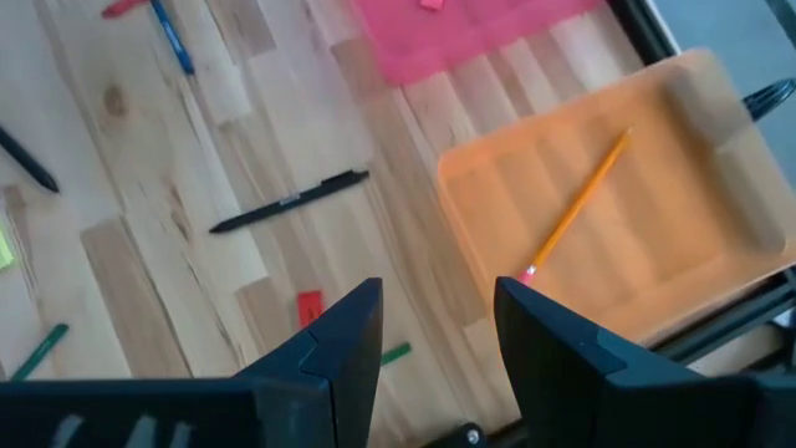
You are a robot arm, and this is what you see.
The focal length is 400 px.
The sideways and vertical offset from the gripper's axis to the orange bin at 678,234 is 24.4 cm to the right and 8.4 cm down.
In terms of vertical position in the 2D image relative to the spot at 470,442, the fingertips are further up.
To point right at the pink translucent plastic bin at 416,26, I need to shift 0.1 cm to the left and 9.9 cm up.
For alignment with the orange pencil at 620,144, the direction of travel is right.
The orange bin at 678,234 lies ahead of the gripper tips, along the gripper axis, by 25.2 cm.
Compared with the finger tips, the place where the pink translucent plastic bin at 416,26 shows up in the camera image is higher.
